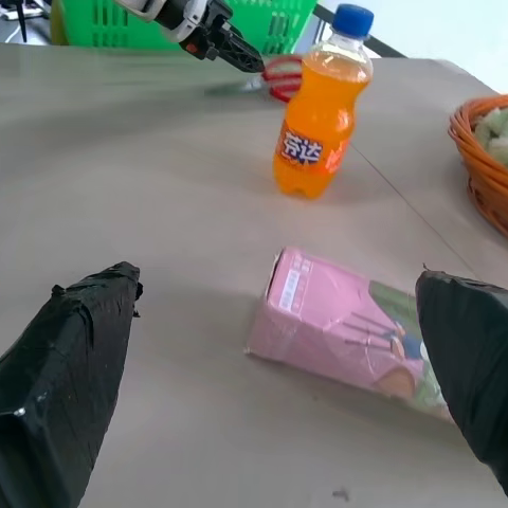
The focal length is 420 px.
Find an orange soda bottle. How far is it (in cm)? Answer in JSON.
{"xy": [319, 122], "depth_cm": 34.0}
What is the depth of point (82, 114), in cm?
43.0
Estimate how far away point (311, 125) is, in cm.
34.3
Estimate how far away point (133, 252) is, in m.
0.308
